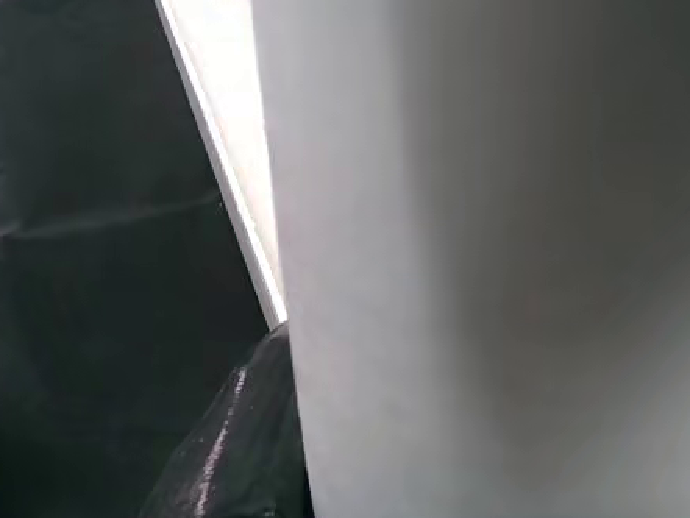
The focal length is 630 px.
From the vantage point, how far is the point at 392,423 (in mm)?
55

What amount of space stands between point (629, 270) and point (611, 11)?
0.068 ft

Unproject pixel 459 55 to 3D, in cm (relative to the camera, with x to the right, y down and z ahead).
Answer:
(0.8, -1.5, 4.5)

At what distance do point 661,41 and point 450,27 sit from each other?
0.015 m

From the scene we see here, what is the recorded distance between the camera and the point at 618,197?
48 mm

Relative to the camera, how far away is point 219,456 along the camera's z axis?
0.062m

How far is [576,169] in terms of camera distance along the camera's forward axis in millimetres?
47

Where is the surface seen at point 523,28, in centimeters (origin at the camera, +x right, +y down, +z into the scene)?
(1.2, -1.6, 4.3)

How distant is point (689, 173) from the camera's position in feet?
0.152

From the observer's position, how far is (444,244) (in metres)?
0.052

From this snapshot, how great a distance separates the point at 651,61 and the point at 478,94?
0.040ft

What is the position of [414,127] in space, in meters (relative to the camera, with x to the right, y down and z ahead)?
(0.005, -0.010, 0.049)

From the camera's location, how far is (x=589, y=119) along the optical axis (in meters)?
0.045

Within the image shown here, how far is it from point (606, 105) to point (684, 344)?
0.024 meters

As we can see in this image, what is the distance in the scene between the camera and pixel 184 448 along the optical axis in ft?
0.211

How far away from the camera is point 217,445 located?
6.3 centimetres
